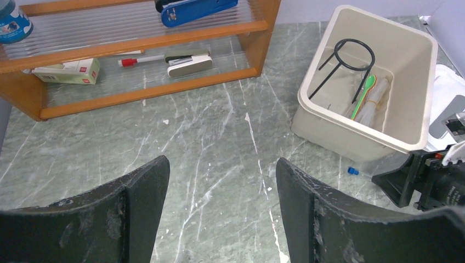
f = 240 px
Suppose the blue cap at column 352, row 171 gets bumped leftward in the photo. Does that move it toward the centre?
=> yes
Which half of the frame is the worse place to drop a tool that must not touch the blue cap at column 352, row 171, left or right?
=> right
